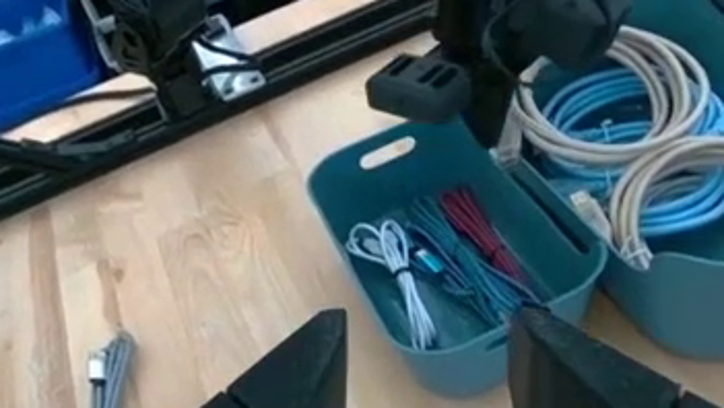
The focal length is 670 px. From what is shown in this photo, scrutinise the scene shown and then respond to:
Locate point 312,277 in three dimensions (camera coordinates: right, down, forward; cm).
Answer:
(-4.0, 5.9, 53.9)

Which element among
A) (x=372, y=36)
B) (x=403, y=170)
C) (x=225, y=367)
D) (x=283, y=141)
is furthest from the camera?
(x=372, y=36)

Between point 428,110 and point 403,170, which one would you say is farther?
point 403,170

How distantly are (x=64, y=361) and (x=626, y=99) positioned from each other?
500 millimetres

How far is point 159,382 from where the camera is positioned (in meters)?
0.497

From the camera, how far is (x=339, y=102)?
0.704 metres

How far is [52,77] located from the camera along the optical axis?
219.3 cm

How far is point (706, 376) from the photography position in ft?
1.350

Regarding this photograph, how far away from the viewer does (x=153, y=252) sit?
601 millimetres

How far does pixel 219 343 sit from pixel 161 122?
30.0 centimetres

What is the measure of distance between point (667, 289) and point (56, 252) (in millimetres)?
528

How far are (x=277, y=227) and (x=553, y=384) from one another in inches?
20.24

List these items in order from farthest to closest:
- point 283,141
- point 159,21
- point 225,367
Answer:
1. point 283,141
2. point 159,21
3. point 225,367

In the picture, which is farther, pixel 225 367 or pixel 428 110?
pixel 225 367

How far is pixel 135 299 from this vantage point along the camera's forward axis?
1.848ft

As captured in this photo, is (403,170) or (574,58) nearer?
(574,58)

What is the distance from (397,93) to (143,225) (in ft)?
1.133

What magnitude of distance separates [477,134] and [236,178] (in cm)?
27.5

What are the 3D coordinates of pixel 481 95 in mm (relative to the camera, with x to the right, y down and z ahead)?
(76, -69, 426)

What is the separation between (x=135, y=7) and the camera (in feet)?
1.983

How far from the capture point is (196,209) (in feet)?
2.068

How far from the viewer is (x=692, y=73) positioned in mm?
495

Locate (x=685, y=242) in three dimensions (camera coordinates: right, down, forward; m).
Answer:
(0.233, 0.028, 0.478)
